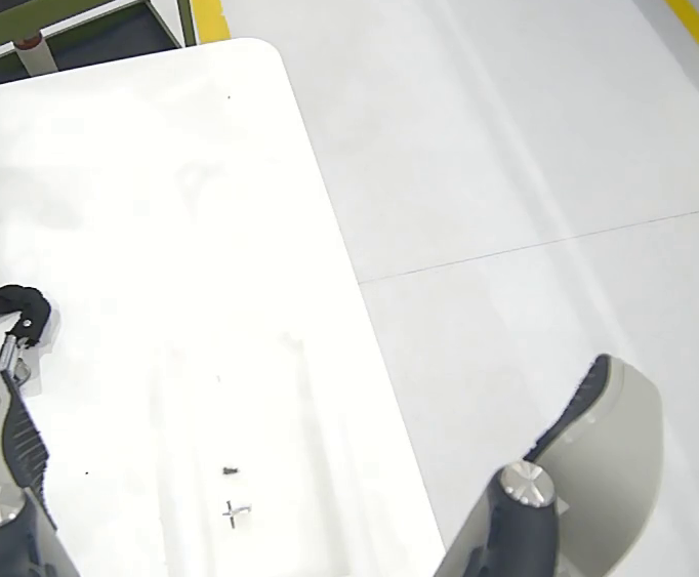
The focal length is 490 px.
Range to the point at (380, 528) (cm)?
around 43.7 cm
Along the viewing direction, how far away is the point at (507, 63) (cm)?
around 164.5 cm
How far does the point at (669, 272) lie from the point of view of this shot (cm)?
around 138.7 cm
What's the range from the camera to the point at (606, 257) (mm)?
around 1373 mm
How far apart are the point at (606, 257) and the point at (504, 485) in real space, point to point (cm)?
around 144.2 cm
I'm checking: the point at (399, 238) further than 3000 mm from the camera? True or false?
false
